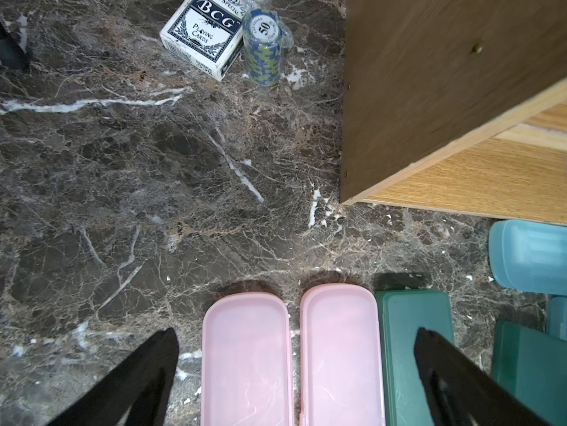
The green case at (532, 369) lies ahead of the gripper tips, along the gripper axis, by 8.1 cm.
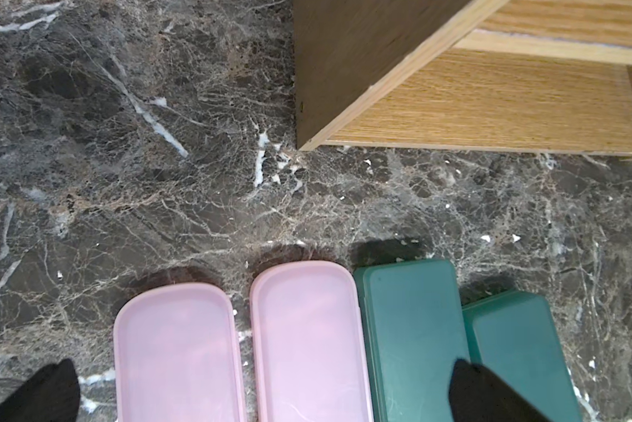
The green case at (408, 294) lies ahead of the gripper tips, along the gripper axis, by 13.3 cm.
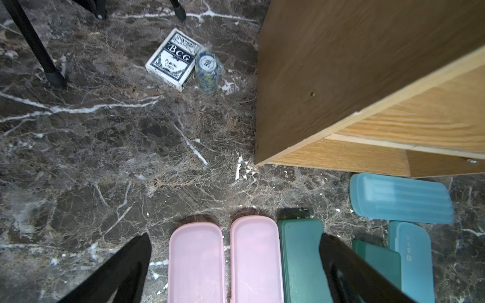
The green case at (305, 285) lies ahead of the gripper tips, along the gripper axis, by 7.0 cm.
